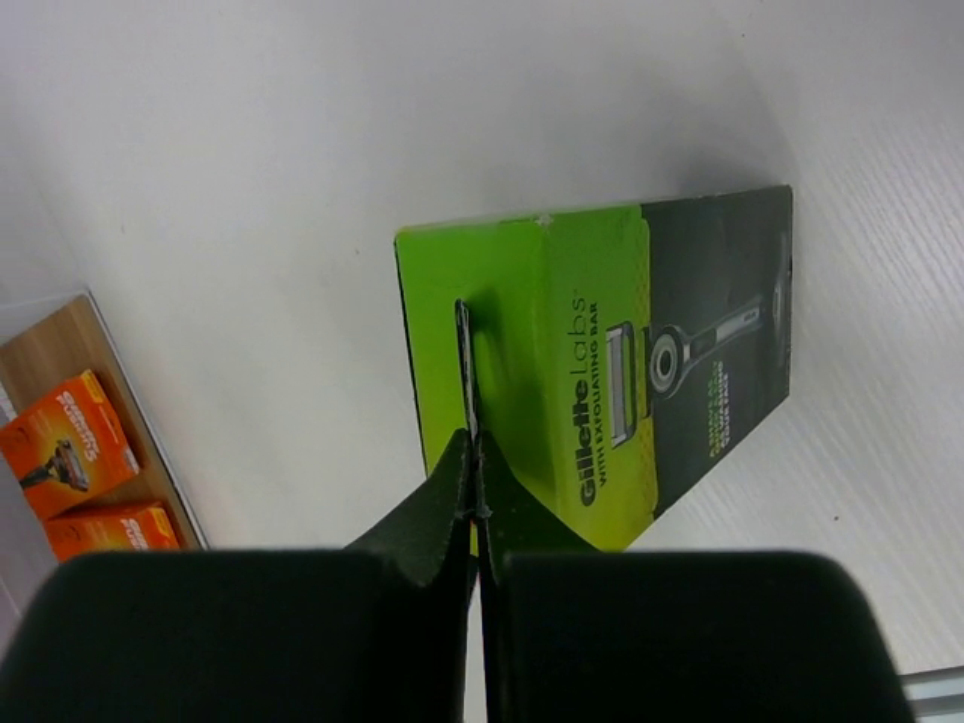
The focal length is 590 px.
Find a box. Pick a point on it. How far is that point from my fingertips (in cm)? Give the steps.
Where the fingertips would meet: at (471, 445), depth ~ 14.9 cm
Box: at (65, 448), depth ~ 52.9 cm
Forward = object depth - fingertip depth = 52.9 - 14.9 = 38.0 cm
Right of the fingertips ~ -37.5 cm
Down from the fingertips ~ 5.7 cm
Distance = sqrt(forward**2 + right**2 + down**2) = sqrt(38.0**2 + (-37.5)**2 + 5.7**2) = 53.7 cm
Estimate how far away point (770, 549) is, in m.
0.31
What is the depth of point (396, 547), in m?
0.08
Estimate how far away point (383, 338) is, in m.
0.39
